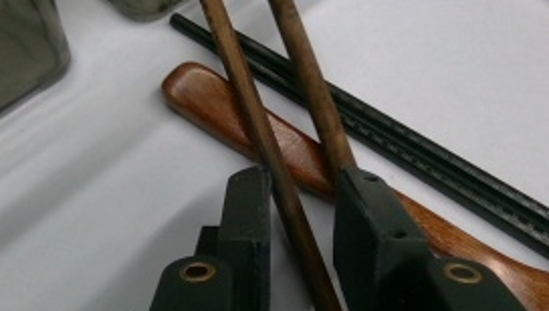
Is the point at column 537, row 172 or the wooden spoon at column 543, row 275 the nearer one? wooden spoon at column 543, row 275
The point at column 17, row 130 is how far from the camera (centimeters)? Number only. 12.0
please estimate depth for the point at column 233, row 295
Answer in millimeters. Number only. 62
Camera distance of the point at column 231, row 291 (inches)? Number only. 2.4
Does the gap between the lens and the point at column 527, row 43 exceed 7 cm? Yes
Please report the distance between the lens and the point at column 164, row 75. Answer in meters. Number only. 0.137
